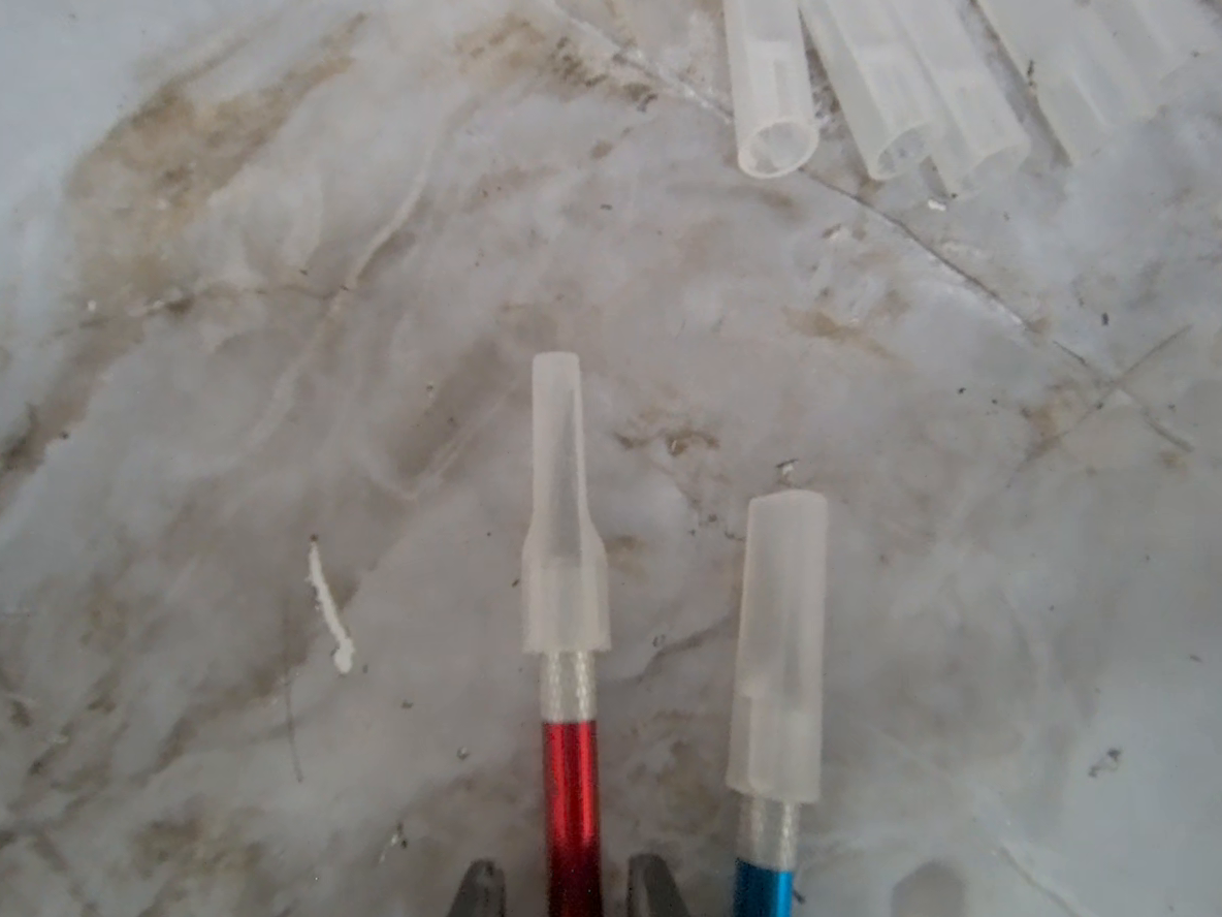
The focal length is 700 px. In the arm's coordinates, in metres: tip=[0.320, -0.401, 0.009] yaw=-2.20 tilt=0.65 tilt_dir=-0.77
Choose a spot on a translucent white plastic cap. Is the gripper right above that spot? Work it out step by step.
Translucent white plastic cap: pixel (783, 607)
Where the gripper would land: (556, 899)
Gap right in the image: about 0.034 m
Gap up in the image: about 0.036 m
Image right, in the arm's axes = (cos(yaw), sin(yaw)) = (cos(-2.20), sin(-2.20)) = (-0.589, -0.808)
Image up, in the arm's axes = (-sin(yaw), cos(yaw)) = (0.808, -0.589)
Move = gap right * image right + gap up * image up = 0.034 * (-0.589, -0.808) + 0.036 * (0.808, -0.589) = (0.009, -0.049) m
New position = tip + move = (0.320, -0.401) + (0.009, -0.049) = (0.329, -0.450) m
Distance to move = sqrt(0.009^2 + (-0.049)^2) = 0.050 m
Lined up (within 0.02 m)? 0.050 >= 0.02, so no
